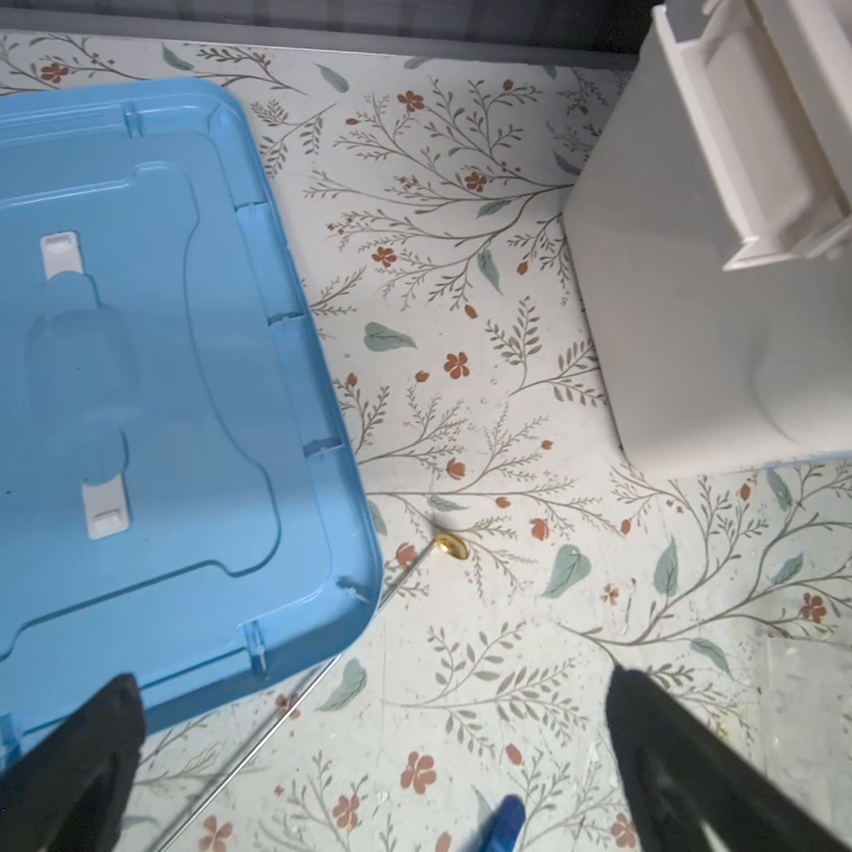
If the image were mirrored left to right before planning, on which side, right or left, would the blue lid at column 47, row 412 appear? Right
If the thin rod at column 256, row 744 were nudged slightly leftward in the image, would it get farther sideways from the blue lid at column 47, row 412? No
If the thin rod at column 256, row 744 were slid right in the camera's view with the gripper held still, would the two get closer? Yes
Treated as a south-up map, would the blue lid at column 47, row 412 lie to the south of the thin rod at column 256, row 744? Yes
